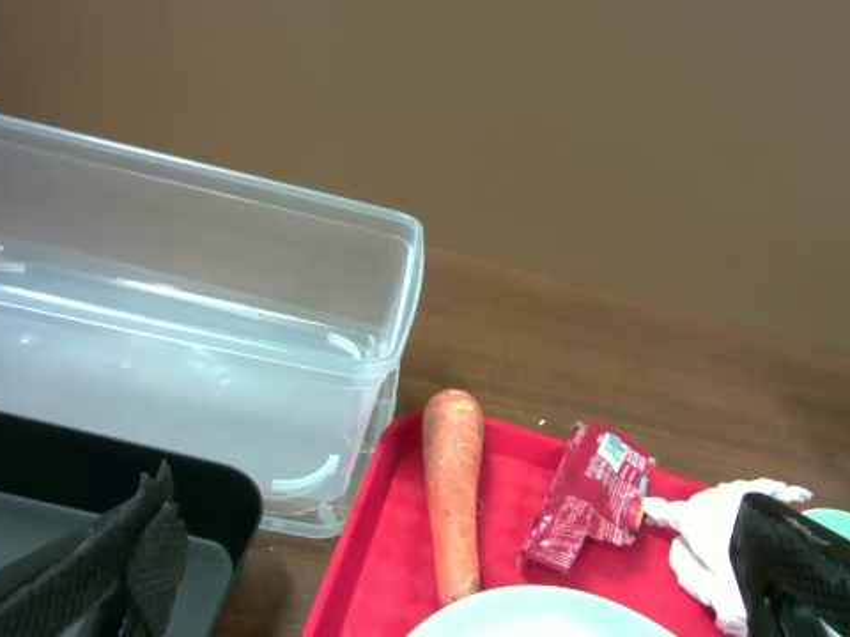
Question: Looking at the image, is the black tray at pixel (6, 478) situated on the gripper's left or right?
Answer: left

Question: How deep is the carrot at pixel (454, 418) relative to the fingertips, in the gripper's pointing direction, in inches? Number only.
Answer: 7.7

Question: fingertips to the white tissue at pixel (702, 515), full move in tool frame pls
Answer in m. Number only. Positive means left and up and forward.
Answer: -0.136, -0.165, 0.167

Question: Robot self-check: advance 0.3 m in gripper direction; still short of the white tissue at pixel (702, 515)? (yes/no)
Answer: no

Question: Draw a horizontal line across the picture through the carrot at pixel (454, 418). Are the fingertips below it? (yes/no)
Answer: yes

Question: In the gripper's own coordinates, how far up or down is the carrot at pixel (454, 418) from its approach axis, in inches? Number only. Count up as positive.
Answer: -4.7

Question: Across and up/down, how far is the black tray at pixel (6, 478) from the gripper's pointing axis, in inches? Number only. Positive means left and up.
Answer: 8.0, -4.1

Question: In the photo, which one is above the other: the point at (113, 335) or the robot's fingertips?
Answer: the point at (113, 335)

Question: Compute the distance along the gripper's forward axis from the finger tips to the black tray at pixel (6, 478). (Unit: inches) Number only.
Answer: 5.0

